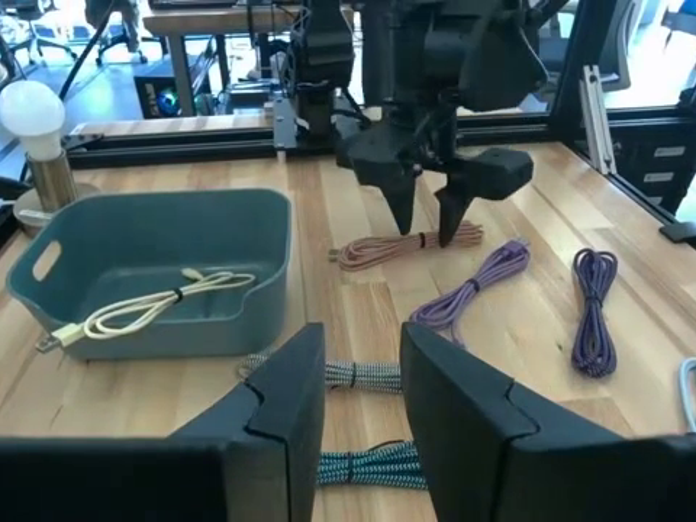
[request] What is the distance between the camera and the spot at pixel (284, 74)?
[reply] The spot at pixel (284, 74) sits about 61.7 cm away.
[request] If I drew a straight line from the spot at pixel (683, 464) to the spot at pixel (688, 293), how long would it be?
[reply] Around 49.3 cm, point to point.
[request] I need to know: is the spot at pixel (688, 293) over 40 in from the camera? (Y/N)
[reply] N
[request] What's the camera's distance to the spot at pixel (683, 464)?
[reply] I'd estimate 3.6 cm.
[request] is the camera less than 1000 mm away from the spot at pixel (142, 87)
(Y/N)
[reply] N
